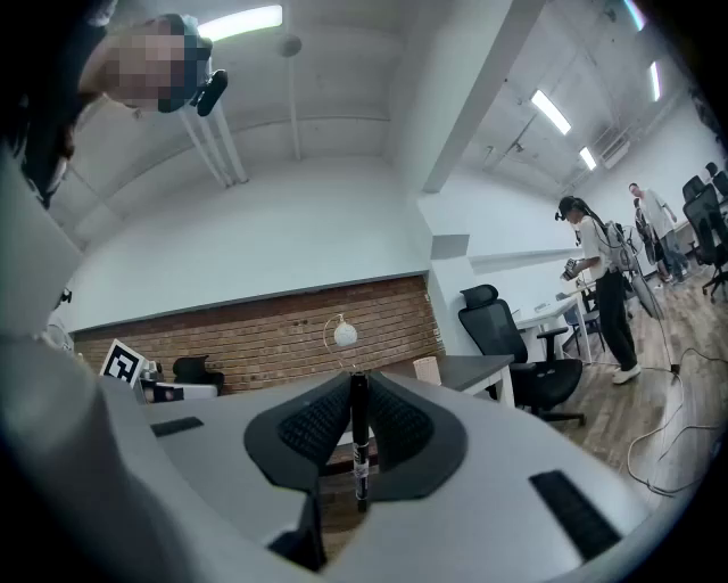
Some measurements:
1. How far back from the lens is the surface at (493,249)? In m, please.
approx. 1.625 metres
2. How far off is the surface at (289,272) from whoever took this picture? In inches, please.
approx. 49.7 inches
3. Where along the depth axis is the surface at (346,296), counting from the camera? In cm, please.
approx. 139.9 centimetres
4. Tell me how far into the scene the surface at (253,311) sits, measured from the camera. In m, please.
approx. 1.251 metres
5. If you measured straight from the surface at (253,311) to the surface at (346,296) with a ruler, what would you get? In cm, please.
approx. 78.1 centimetres
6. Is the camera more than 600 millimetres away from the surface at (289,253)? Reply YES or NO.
YES
